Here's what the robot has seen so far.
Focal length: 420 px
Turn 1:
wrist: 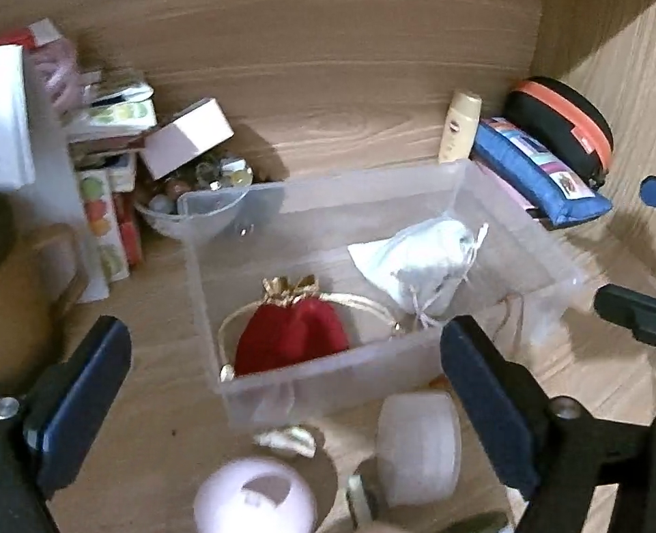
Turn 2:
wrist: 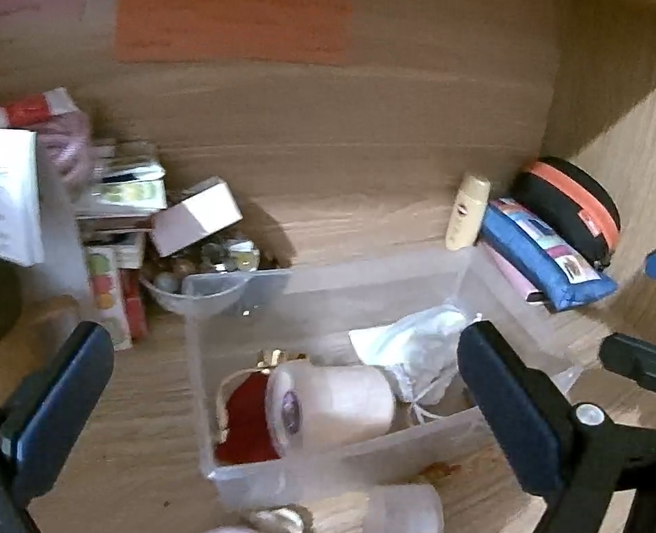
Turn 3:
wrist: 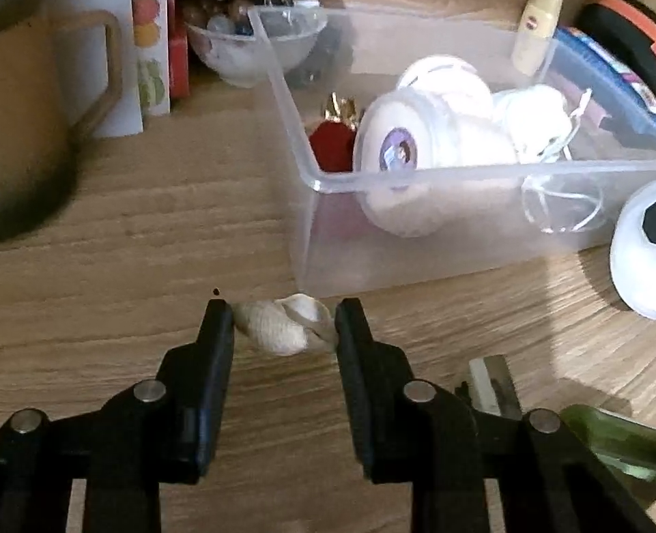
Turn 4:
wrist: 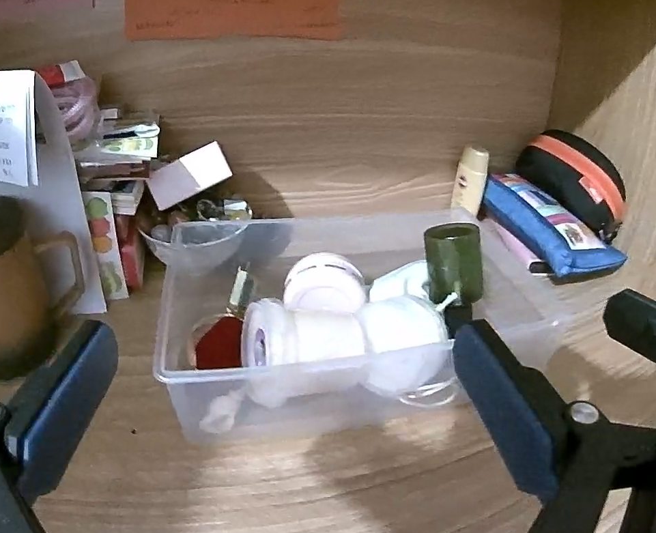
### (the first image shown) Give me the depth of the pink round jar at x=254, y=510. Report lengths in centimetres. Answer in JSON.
{"result_cm": 16.9}

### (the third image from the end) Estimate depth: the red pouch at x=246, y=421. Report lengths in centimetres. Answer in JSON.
{"result_cm": 26.7}

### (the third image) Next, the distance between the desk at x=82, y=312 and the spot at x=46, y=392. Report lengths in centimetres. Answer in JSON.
{"result_cm": 4.0}

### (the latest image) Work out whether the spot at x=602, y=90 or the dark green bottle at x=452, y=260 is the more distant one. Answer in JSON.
{"result": "spot at x=602, y=90"}

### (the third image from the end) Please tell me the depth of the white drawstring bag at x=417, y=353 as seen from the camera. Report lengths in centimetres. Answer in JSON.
{"result_cm": 29.6}

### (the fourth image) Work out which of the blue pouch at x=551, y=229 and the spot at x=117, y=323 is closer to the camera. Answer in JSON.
{"result": "spot at x=117, y=323"}

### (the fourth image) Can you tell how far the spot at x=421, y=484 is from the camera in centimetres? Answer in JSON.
{"result_cm": 22.8}

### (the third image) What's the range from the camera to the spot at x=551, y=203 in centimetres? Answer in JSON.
{"result_cm": 17.0}

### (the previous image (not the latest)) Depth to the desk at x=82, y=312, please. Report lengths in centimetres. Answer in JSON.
{"result_cm": 15.7}

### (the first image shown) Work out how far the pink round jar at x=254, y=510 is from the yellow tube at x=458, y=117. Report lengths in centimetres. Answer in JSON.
{"result_cm": 43.4}

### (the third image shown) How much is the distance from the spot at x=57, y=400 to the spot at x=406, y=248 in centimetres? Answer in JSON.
{"result_cm": 15.1}

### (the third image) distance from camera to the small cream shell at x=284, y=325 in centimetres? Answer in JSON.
{"result_cm": 12.5}

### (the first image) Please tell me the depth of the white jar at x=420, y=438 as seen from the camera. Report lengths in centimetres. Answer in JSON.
{"result_cm": 18.6}

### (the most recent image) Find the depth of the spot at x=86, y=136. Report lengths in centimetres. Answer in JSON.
{"result_cm": 26.8}

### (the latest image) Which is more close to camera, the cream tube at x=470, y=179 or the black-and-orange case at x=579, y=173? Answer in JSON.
{"result": "black-and-orange case"}

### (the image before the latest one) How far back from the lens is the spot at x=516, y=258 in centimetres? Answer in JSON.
{"result_cm": 21.0}

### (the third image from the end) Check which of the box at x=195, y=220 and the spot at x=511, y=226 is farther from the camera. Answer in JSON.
{"result": "spot at x=511, y=226"}

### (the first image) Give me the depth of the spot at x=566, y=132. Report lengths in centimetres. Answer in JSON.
{"result_cm": 39.9}

